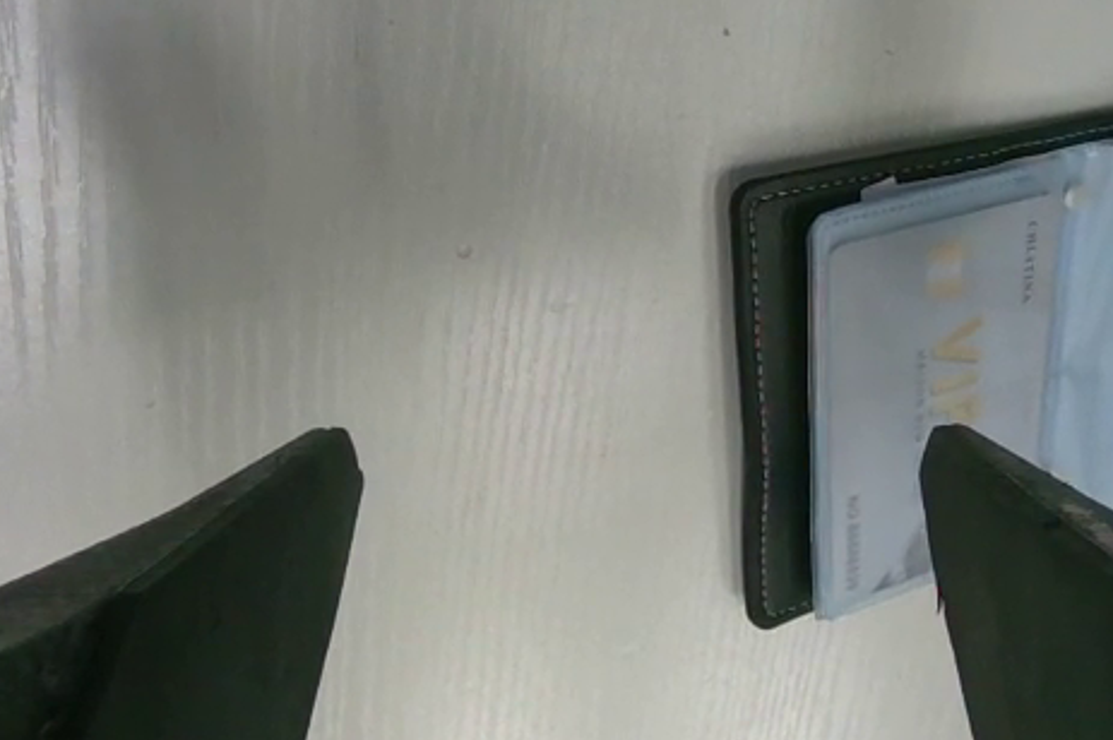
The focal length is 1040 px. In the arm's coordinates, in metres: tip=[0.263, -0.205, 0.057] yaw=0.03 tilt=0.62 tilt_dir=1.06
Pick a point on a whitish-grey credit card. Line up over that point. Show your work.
Whitish-grey credit card: pixel (936, 287)
Spot straight below the gripper: (548, 332)
Gap right in the picture ≈ 0.077 m
Gap up in the picture ≈ 0.003 m
Picture right, in the arm's axes = (cos(yaw), sin(yaw)) = (cos(0.03), sin(0.03)) = (1.000, 0.030)
Picture up, in the arm's axes = (-sin(yaw), cos(yaw)) = (-0.030, 1.000)
Move = gap right × picture right + gap up × picture up = 0.077 × (1.000, 0.030) + 0.003 × (-0.030, 1.000) = (0.077, 0.005) m
Target = tip + move = (0.263, -0.205) + (0.077, 0.005) = (0.340, -0.200) m
Length of the move = √(0.077² + 0.005²) = 0.077 m
Lined up to begin with (within 0.02 m)? 0.077 ≥ 0.02, so no
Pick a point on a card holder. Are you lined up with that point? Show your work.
Card holder: pixel (780, 203)
Spot straight below the gripper: (548, 332)
Gap right in the picture ≈ 0.044 m
Gap up in the picture ≈ 0.022 m
Picture right, in the arm's axes = (cos(yaw), sin(yaw)) = (cos(0.03), sin(0.03)) = (1.000, 0.030)
Picture up, in the arm's axes = (-sin(yaw), cos(yaw)) = (-0.030, 1.000)
Move = gap right × picture right + gap up × picture up = 0.044 × (1.000, 0.030) + 0.022 × (-0.030, 1.000) = (0.043, 0.023) m
Target = tip + move = (0.263, -0.205) + (0.043, 0.023) = (0.306, -0.182) m
Length of the move = √(0.043² + 0.023²) = 0.049 m
Lined up (within 0.02 m)? 0.049 ≥ 0.02, so no
